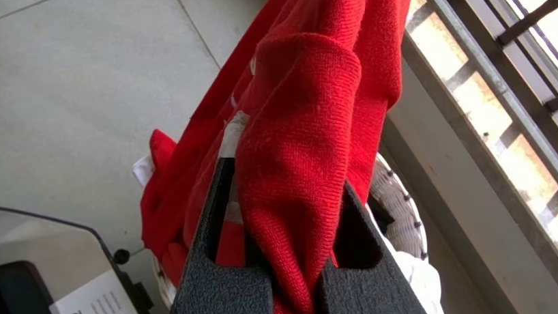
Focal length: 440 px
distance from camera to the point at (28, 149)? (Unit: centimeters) 83.2 centimetres.
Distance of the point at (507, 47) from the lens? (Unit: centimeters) 73.2 centimetres.
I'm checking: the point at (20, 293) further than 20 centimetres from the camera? Yes.
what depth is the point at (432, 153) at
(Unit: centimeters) 84.9 centimetres.
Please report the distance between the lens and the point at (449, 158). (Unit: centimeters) 81.4 centimetres.
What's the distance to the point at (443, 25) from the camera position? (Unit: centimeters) 77.7 centimetres.
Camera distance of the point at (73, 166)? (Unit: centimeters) 83.5 centimetres.
